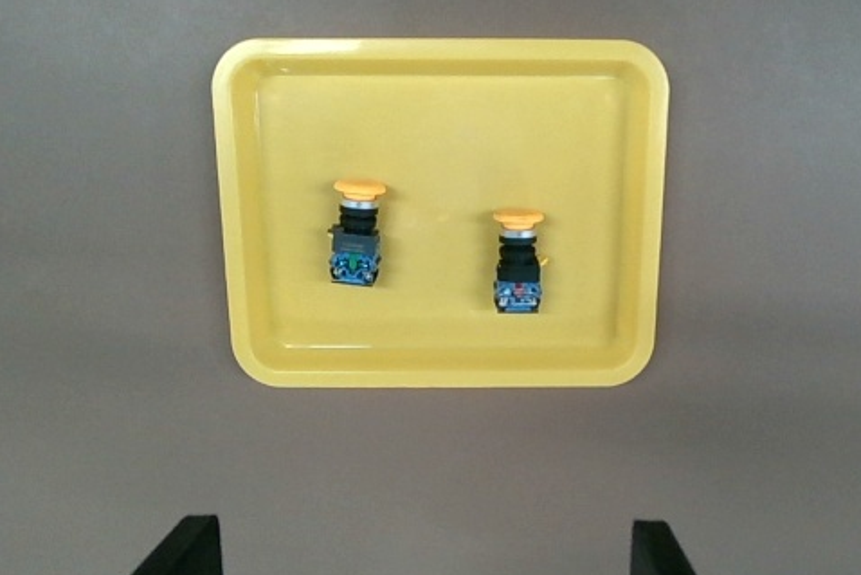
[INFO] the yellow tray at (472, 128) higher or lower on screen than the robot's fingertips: higher
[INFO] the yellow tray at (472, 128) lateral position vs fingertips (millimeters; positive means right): 9
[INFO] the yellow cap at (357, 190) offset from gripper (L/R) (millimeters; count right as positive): -77
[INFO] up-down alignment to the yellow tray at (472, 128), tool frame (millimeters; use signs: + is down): -135
